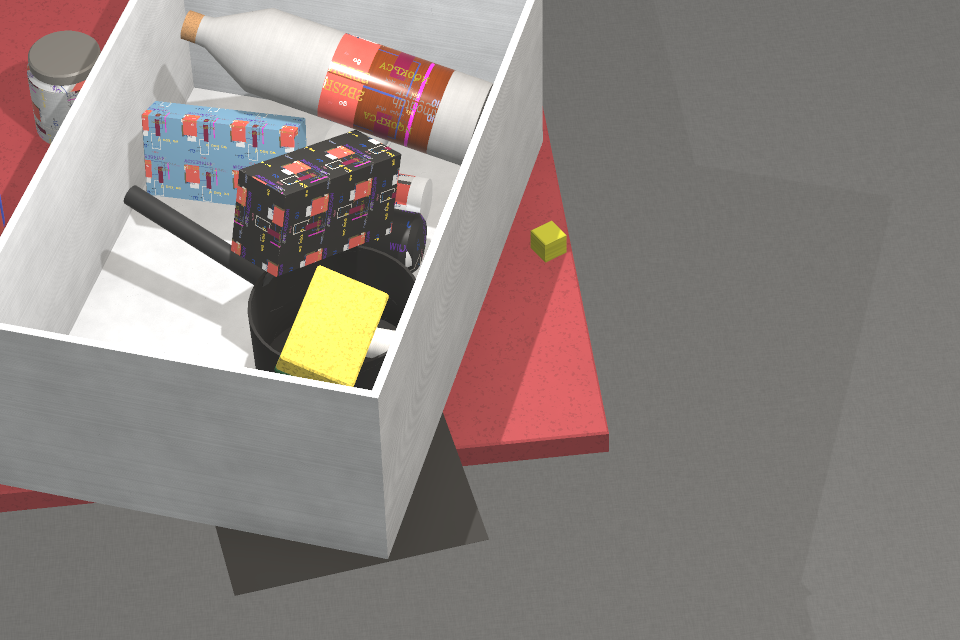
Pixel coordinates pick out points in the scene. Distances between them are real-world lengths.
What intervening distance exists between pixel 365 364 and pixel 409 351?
11.8cm

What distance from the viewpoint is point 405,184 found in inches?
118.01

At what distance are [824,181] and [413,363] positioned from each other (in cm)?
170.4

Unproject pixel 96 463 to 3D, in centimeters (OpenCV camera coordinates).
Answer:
(-36.0, 13.5, 272.5)

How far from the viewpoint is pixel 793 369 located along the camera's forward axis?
4.00m

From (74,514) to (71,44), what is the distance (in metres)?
0.94

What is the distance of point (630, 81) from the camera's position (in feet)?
14.52

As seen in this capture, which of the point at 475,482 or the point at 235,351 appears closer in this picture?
the point at 235,351

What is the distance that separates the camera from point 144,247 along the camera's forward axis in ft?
9.87

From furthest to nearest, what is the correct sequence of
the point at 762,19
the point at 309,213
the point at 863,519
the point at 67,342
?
the point at 762,19 > the point at 863,519 > the point at 309,213 > the point at 67,342

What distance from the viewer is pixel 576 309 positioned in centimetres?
293.9

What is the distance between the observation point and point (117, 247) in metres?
3.01

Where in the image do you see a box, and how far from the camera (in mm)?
[210, 148], 2930 mm

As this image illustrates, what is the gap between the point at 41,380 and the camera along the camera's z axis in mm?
2660

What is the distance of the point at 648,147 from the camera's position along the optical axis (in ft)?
14.18

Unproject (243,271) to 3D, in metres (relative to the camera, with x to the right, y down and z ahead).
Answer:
(-0.232, -0.048, 2.849)

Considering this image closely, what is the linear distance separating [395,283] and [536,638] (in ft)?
3.04

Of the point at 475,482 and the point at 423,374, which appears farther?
the point at 475,482

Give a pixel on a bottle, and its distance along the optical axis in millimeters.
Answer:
(345, 79), 2847 millimeters
